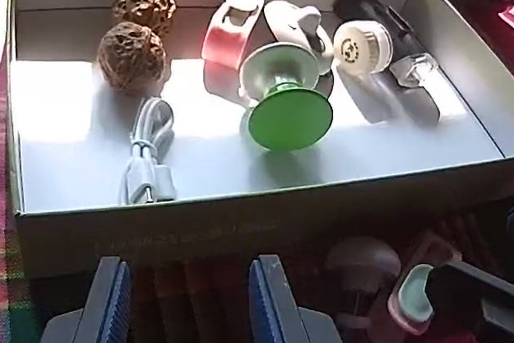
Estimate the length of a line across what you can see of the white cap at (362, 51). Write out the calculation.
True size ≈ 2.8 cm
Edge pixels: (362, 20), (362, 76)
Apparent size = 76 − 20 = 56 px
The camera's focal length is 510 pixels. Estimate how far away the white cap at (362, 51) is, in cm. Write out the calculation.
Depth = focal length × true size ÷ apparent size = 510 × 2.8 ÷ 56 = 25.5 cm
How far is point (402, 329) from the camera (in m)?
0.141
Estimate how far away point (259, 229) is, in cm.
15.8
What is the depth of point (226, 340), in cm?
15.0
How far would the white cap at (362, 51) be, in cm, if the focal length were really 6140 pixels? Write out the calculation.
Depth = focal length × true size ÷ apparent size = 6140 × 2.8 ÷ 56 = 307.0 cm
